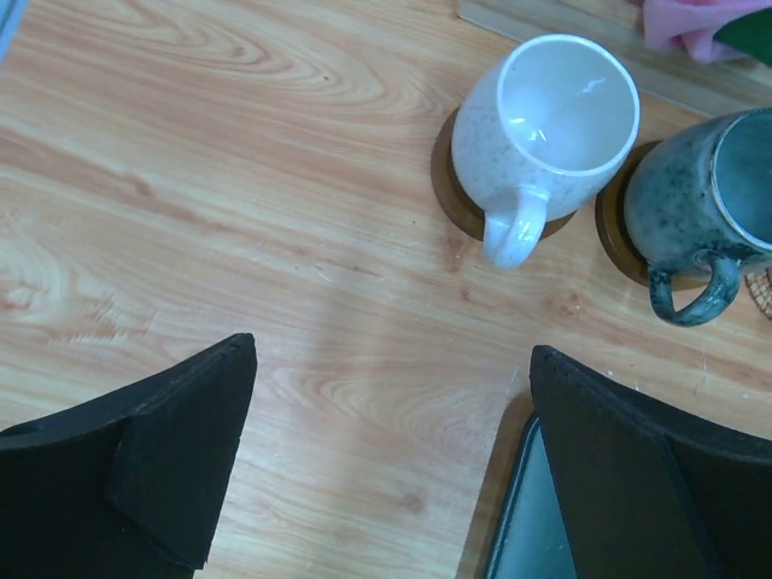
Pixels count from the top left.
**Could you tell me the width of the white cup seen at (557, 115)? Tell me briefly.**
8.8 cm

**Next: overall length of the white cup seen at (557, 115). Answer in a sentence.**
I'd guess 12.6 cm.

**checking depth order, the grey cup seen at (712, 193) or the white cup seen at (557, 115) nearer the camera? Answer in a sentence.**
The grey cup is closer.

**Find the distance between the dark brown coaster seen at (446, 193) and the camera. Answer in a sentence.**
That's 31.5 cm.

